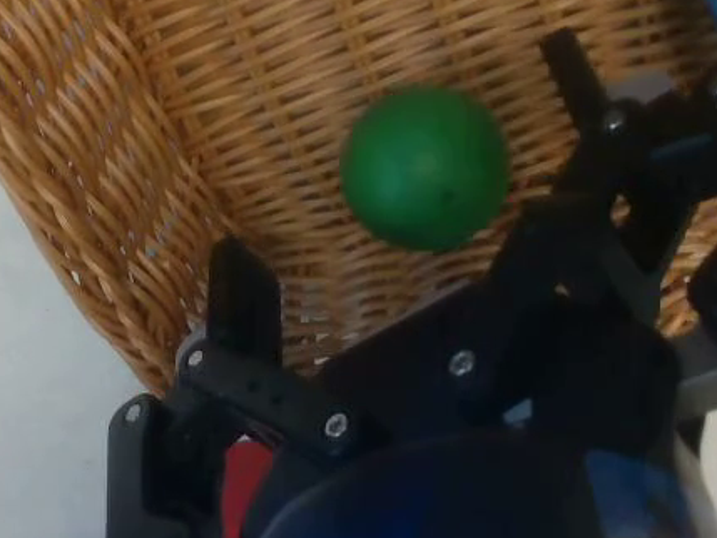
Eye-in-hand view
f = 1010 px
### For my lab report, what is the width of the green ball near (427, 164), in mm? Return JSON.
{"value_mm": 43}

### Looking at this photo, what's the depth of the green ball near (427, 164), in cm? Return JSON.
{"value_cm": 25.6}

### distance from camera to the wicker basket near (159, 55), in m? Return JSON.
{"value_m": 0.288}

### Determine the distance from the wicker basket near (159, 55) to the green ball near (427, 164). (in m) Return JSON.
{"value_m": 0.085}

